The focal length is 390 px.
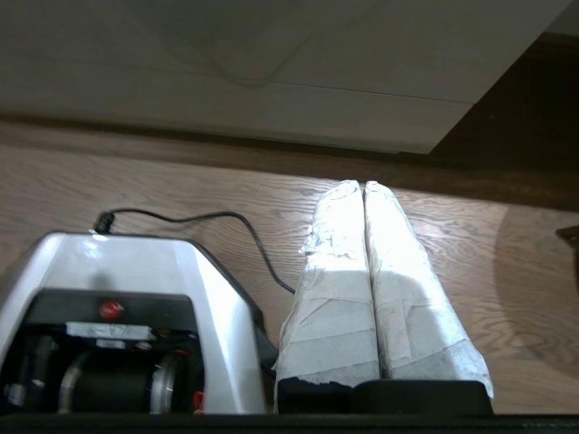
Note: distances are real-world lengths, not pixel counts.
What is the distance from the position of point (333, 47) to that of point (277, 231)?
484 mm

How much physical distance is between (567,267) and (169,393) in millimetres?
890

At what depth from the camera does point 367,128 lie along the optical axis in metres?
0.744

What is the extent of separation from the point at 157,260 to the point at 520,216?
0.799 metres

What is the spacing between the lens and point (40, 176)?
0.982 m

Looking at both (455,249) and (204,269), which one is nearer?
(204,269)

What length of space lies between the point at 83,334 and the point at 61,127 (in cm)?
57.3

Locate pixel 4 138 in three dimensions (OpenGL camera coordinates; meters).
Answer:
(-0.687, 0.189, -1.005)

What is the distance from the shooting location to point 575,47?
3.076ft

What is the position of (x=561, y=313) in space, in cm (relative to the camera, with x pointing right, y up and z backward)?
(63.0, -22.3, -83.1)

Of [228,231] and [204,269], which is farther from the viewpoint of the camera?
[228,231]

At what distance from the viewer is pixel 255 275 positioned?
900 mm

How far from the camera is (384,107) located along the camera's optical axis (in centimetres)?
65.0

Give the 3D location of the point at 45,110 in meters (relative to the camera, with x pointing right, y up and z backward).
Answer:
(-0.528, 0.232, -0.896)

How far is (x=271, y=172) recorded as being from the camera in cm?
94.0

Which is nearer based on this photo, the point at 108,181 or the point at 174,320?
the point at 174,320

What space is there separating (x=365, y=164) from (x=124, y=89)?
52.7 centimetres

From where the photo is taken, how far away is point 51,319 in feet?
2.184

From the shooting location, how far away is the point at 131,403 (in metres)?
0.661

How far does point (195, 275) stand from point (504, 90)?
0.860 m

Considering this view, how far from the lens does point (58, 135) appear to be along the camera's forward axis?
0.997 metres
